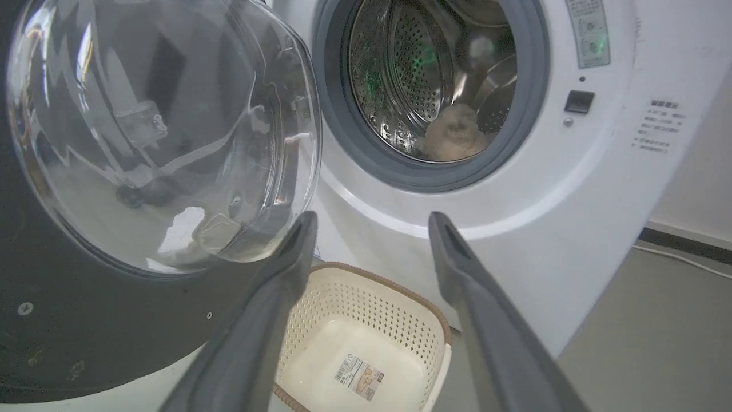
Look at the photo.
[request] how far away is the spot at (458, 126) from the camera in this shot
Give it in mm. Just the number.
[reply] 517
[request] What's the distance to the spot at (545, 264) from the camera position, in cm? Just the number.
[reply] 37.8
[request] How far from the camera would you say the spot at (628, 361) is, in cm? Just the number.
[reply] 51.2
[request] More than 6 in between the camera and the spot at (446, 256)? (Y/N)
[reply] N
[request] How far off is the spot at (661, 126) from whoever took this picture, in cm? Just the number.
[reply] 24.0
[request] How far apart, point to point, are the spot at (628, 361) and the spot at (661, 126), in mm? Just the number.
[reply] 525
